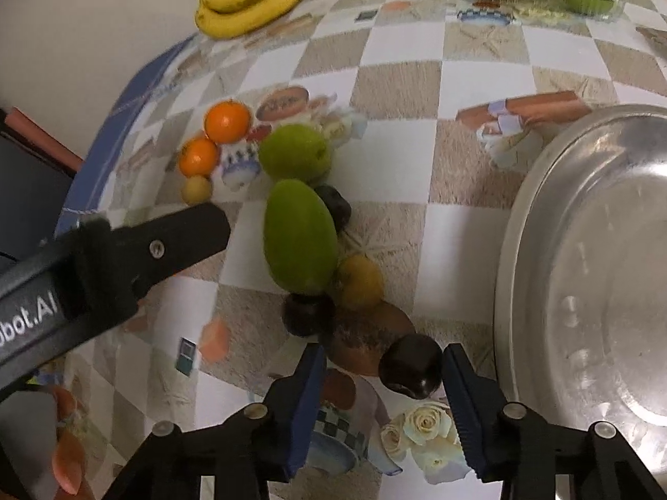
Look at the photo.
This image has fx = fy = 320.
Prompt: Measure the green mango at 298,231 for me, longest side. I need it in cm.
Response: 5.3 cm

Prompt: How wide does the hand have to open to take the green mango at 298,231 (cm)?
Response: 3.5 cm

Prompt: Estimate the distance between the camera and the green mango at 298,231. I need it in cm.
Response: 13.5 cm

